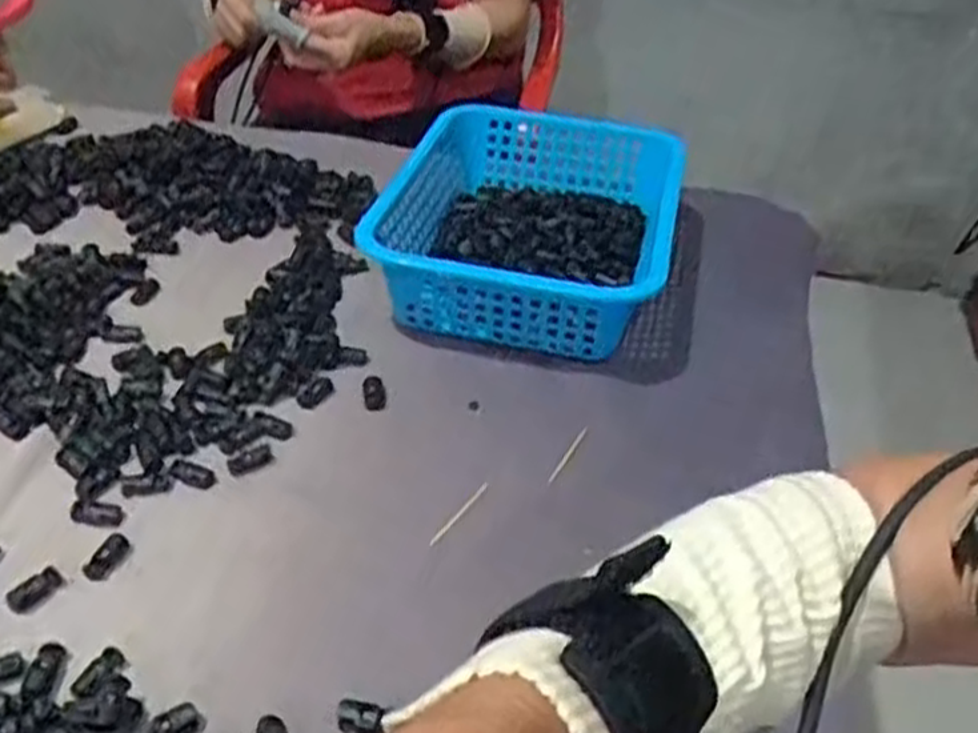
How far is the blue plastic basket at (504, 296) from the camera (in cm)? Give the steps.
Endpoints: (356, 227), (668, 279)
Real span ≈ 26.0 cm
Span in the image = √((668 − 356)² + (279 − 227)²) = 316 px
Focal length ≈ 960 px
Depth = focal length × real span / span in the image = 960 × 26.0 / 316 = 79.0 cm
